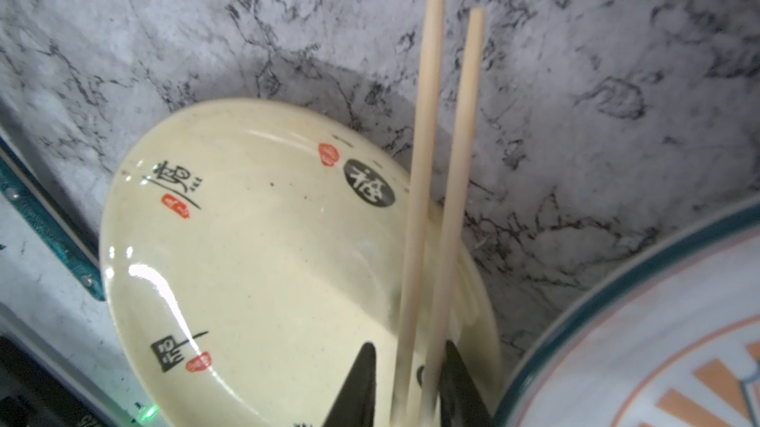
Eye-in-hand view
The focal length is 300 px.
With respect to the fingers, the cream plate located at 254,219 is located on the left.
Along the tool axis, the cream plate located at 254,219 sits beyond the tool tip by 3 centimetres.
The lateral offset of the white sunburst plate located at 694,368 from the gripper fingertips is 8 centimetres right.
